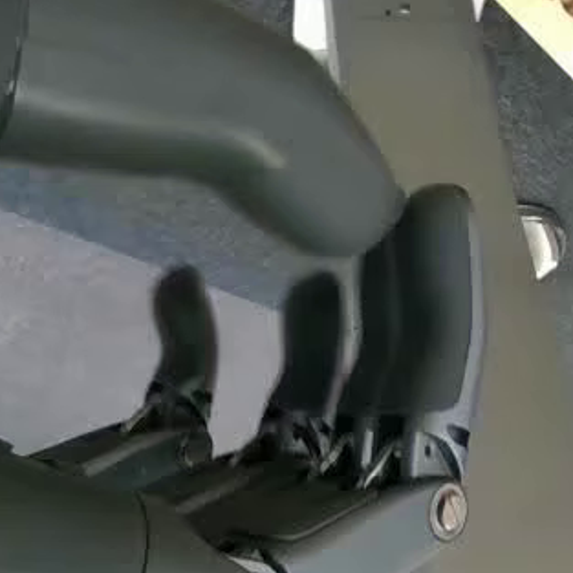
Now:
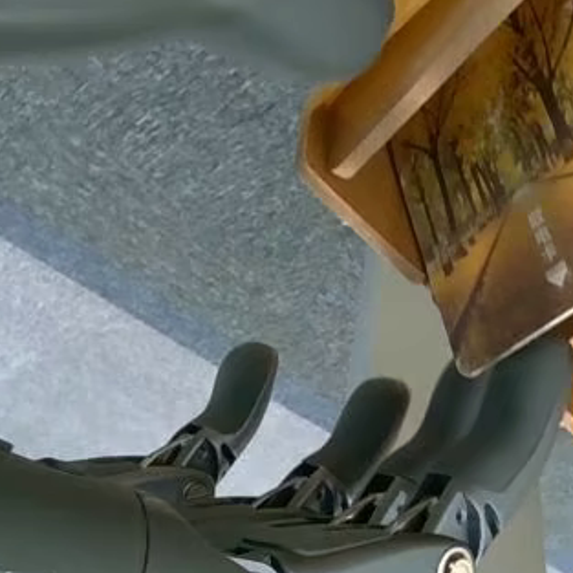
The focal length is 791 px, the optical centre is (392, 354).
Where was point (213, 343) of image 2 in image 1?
[197, 260]
